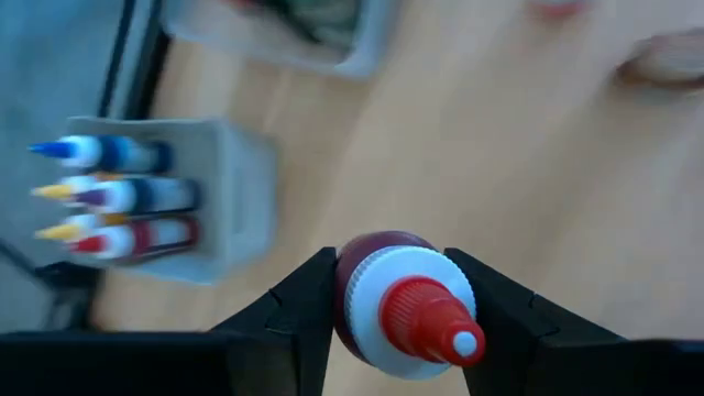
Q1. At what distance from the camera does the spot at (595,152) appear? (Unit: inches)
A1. roughly 10.3 in

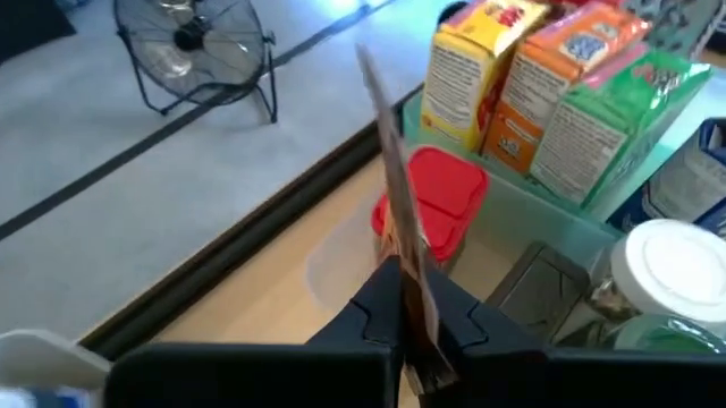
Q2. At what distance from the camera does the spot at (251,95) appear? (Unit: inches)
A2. roughly 65.2 in

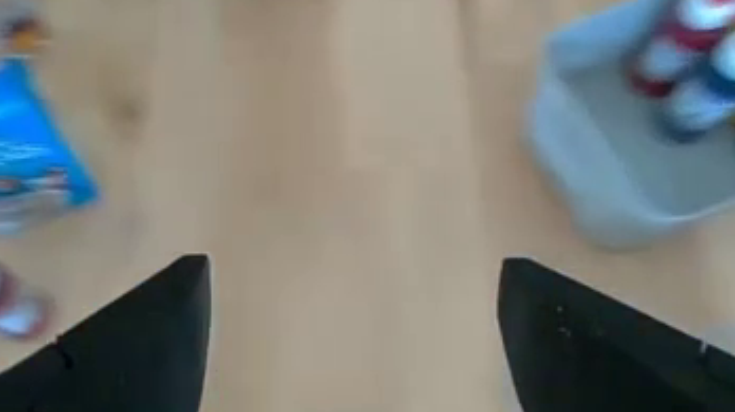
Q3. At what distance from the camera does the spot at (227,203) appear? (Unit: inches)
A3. roughly 18.5 in

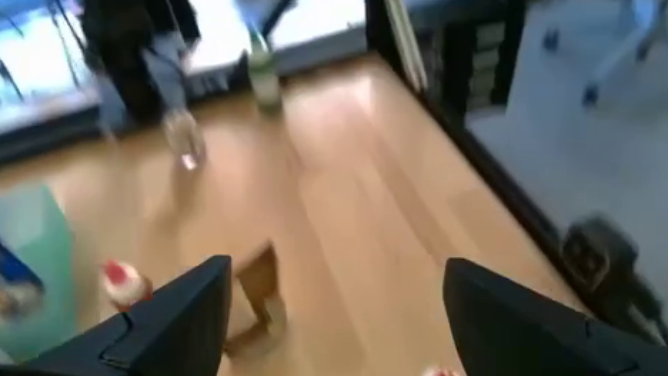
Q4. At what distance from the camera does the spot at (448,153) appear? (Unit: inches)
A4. roughly 21.6 in

